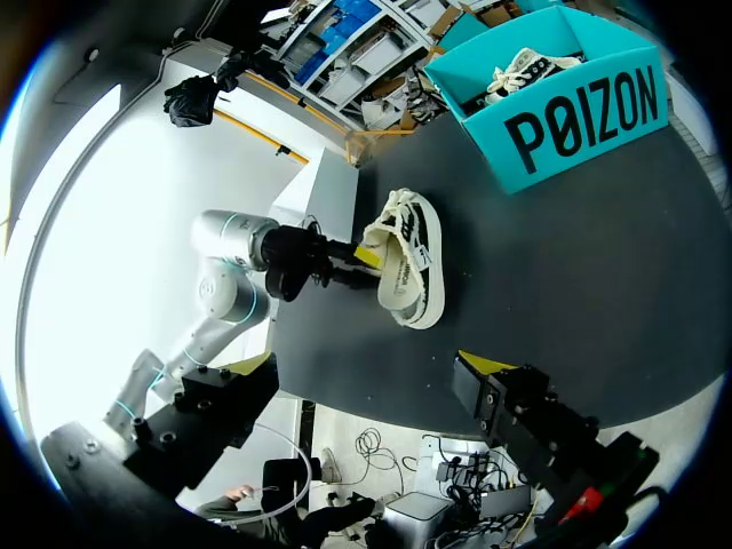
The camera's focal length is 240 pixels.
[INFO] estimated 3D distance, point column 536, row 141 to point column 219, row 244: 51.4cm.
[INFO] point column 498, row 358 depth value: 25.7cm.
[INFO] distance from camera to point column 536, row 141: 21.8cm.
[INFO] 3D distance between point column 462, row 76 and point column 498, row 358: 52.6cm.
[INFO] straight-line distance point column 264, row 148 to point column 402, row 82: 151.5cm.
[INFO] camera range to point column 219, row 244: 36.3cm.
